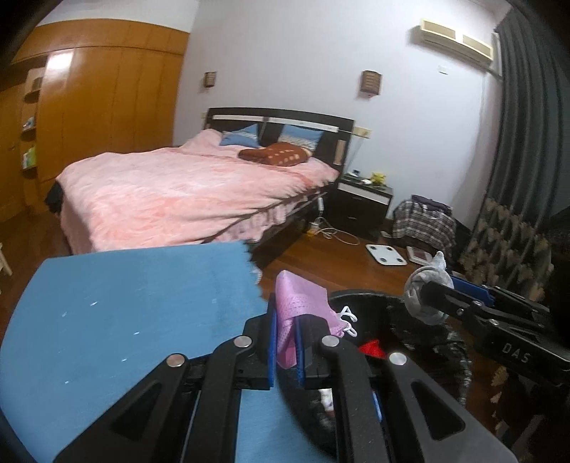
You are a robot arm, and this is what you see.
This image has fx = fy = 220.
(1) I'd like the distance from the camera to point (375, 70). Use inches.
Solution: Estimated at 59.2 in.
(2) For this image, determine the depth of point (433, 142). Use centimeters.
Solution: 155.2 cm.
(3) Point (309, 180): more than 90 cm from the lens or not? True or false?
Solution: True
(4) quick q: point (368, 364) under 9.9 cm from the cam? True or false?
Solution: True
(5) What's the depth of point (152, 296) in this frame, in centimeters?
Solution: 33.4 cm, roughly.
